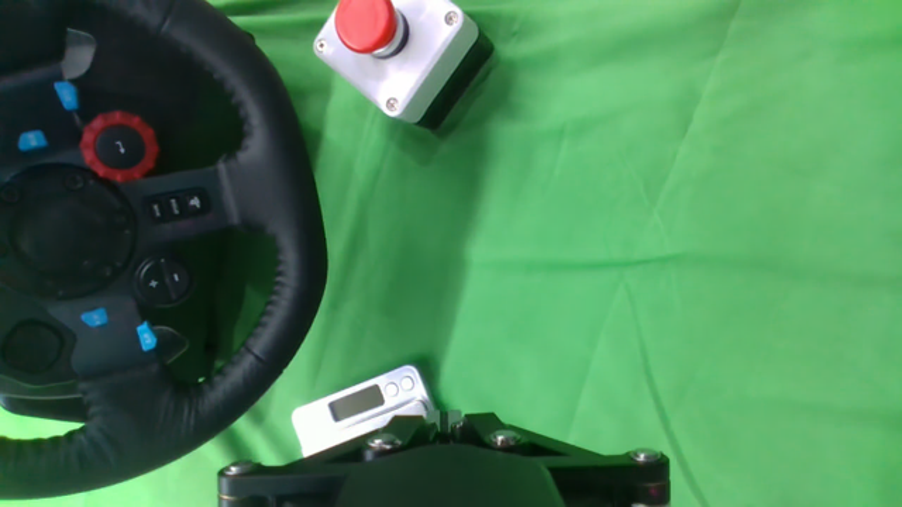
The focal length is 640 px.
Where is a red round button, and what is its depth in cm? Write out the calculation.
Location: (364, 23)
Edges: (336, 26), (396, 26)
Apparent span = 396 - 336 = 60 px
Actual span ≈ 3.3 cm
Distance from the camera = focal length · actual span / apparent span = 640 · 3.3 / 60 = 35.2 cm
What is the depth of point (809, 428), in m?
0.369
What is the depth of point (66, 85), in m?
0.308
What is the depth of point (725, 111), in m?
0.375
